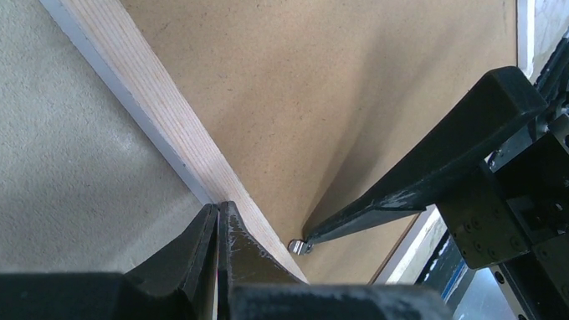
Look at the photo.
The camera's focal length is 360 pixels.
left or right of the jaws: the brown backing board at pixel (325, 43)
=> Right.
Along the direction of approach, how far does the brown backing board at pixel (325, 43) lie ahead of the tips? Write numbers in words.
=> Eight centimetres.
